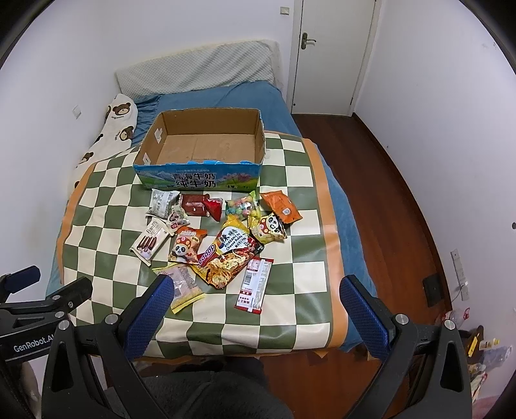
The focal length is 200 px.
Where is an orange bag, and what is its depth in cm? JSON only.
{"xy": [276, 199], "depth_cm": 57.3}
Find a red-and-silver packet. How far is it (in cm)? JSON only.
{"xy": [250, 300], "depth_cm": 47.8}
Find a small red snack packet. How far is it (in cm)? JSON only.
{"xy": [192, 204], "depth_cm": 58.3}
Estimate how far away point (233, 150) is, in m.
0.666
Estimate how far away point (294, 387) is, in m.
0.863
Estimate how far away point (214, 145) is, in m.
0.672
